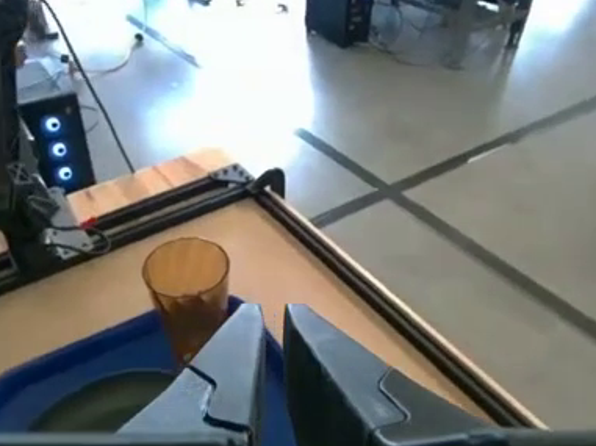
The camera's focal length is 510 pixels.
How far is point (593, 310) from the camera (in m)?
1.87
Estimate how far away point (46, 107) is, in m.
2.10
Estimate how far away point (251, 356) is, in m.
0.08
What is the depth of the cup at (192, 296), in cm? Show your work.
True size ≈ 8.1 cm
Endpoints: (157, 310), (227, 283)
Size in pixels = √((227 − 157)² + (310 − 283)²) = 75 px
Depth = focal length × true size / size in pixels = 510 × 8.1 / 75 = 55.1 cm
